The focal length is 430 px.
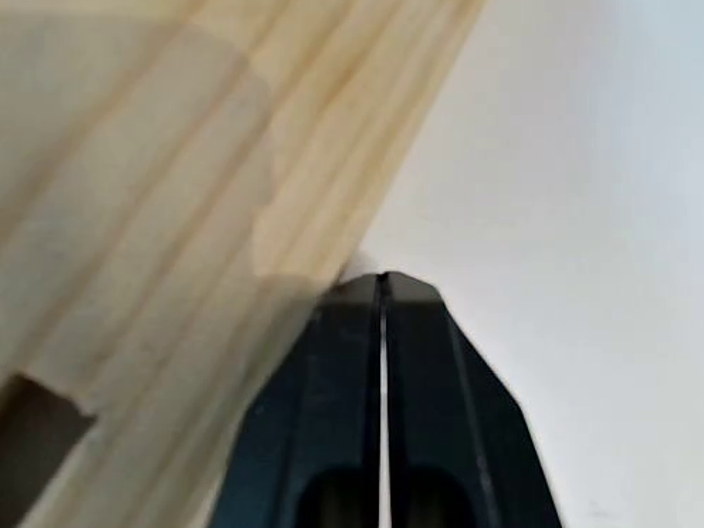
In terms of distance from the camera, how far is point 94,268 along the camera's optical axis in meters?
0.07

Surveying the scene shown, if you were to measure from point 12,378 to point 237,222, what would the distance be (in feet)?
0.14

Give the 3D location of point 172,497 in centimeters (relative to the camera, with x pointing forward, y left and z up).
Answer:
(7.8, 3.2, -4.2)

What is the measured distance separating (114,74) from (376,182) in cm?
5.5

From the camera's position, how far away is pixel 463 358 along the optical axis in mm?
67

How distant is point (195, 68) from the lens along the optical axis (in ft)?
0.28

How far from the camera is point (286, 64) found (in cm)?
9.3

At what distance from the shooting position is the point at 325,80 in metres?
0.10

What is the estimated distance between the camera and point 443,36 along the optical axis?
0.369 ft

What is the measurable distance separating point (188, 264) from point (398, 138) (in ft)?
0.19

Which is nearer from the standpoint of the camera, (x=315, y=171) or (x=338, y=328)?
(x=338, y=328)

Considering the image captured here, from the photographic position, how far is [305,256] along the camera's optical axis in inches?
3.69

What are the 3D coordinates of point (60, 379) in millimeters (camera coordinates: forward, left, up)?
(71, 47, -19)

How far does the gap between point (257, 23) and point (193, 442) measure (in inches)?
3.30

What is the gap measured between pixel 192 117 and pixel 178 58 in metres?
0.01

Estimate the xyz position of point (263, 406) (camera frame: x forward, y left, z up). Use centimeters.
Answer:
(6.2, 1.3, -2.0)

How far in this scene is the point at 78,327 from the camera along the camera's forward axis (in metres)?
0.07

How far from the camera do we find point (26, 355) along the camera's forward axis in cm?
6.9
